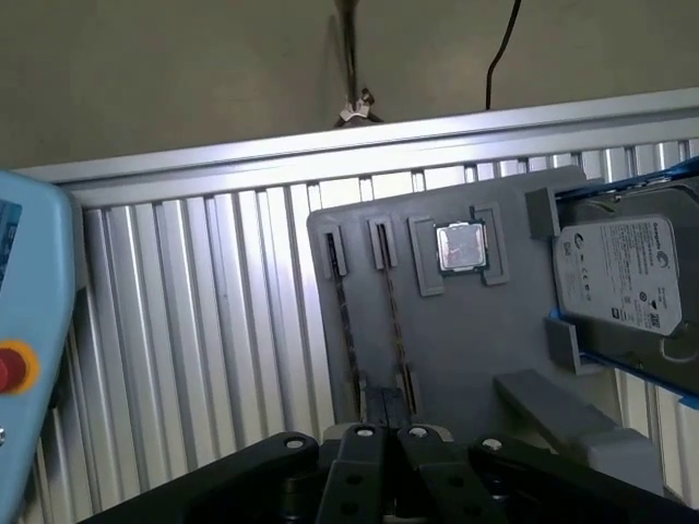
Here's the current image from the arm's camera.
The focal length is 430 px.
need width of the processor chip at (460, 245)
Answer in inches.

About 1.3 in, judging by the image.

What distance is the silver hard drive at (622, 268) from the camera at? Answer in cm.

Somewhere near 23.3 cm.

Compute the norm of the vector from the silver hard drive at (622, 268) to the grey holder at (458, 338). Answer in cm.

That's roughly 12.2 cm.

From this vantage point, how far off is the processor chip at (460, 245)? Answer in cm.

The processor chip at (460, 245) sits about 30.3 cm away.

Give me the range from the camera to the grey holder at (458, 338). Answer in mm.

Roughly 319 mm from the viewpoint.

